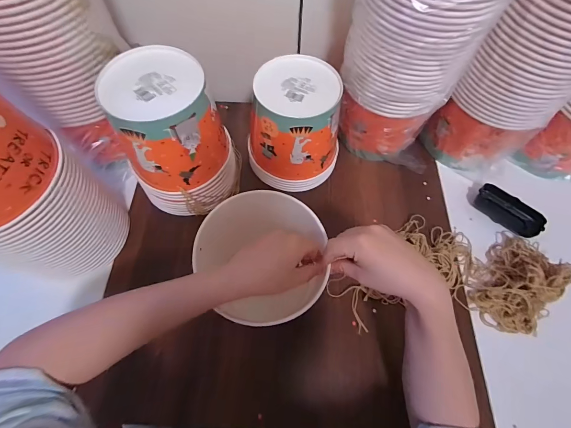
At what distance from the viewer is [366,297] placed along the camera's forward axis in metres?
0.467

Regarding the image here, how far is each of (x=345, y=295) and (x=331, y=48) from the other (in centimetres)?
42.5

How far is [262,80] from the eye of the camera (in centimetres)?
45.1

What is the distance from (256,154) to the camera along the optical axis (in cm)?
52.2

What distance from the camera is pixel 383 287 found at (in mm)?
305

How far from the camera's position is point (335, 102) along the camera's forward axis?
433 millimetres

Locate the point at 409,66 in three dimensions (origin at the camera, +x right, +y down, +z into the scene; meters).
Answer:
(0.153, -0.182, 0.375)

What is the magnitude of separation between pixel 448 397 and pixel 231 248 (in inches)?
11.49

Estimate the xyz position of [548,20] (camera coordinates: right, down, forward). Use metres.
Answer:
(0.289, -0.212, 0.334)

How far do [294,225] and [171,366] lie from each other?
10.25 inches

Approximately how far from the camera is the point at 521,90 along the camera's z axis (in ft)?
1.312

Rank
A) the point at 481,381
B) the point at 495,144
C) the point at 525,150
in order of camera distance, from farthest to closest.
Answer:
the point at 525,150
the point at 495,144
the point at 481,381

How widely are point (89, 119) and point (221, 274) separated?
1.052 ft

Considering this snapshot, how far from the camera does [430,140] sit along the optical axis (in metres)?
0.586

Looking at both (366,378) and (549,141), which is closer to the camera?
(366,378)

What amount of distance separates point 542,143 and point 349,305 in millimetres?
440

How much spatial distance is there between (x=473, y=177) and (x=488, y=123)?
13.1cm

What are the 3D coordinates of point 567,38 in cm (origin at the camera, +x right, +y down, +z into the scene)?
(30.9, -19.3, 33.4)

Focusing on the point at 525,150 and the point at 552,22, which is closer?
the point at 552,22

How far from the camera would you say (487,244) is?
52.0cm

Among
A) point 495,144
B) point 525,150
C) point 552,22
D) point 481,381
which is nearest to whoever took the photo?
point 552,22

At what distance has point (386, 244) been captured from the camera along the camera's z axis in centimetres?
30.0

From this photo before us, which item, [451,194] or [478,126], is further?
[451,194]
